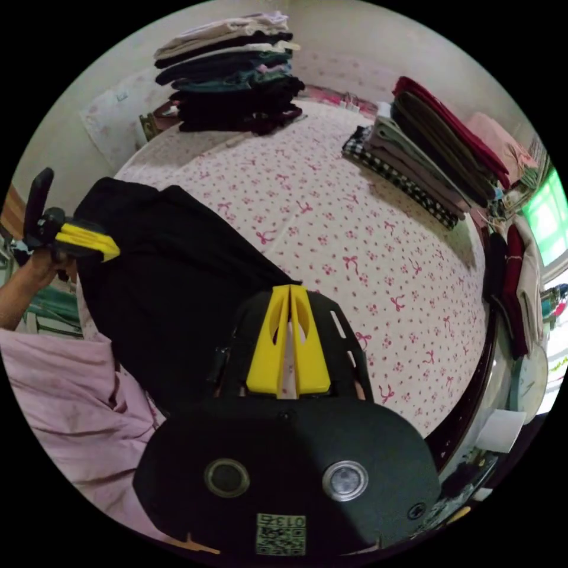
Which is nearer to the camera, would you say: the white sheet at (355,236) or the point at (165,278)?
The point at (165,278).
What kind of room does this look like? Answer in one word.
Bedroom
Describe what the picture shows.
A fisheye view shows a person using black and yellow grippers to handle a black garment on a white sheet with a pink bow pattern, with stacks of folded clothes nearby.
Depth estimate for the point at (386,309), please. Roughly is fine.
Roughly 282mm.
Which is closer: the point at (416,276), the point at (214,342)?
The point at (214,342).
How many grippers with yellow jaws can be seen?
Two grippers with yellow jaws can be seen.
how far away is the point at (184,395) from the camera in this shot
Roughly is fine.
Roughly 211mm.
